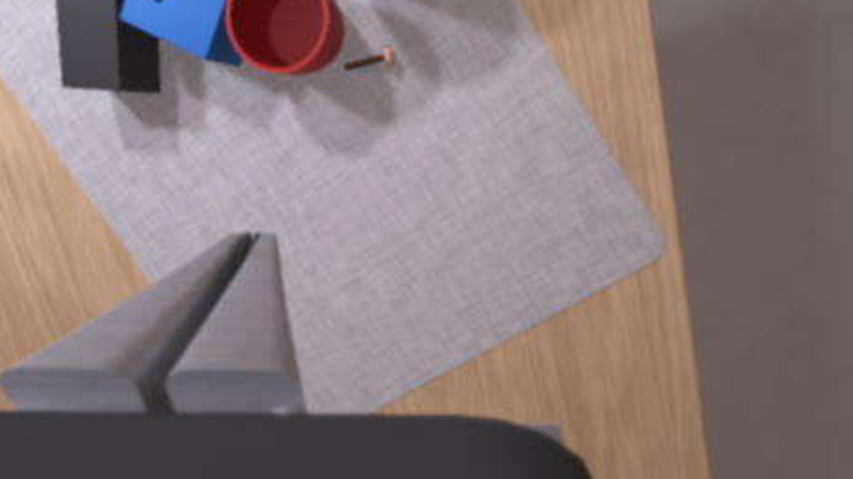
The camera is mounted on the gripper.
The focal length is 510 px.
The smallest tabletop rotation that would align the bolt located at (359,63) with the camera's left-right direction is 11°.
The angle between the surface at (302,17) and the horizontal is 0°.
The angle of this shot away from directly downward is 15°.
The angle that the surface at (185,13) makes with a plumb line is 90°.
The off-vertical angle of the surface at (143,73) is 0°.
